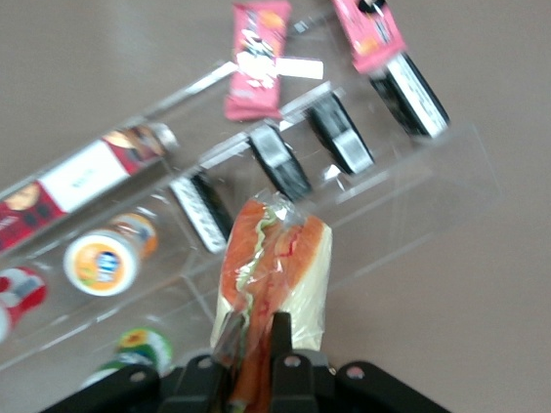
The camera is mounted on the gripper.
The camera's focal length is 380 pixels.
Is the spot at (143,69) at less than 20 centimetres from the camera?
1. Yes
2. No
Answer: 2. No
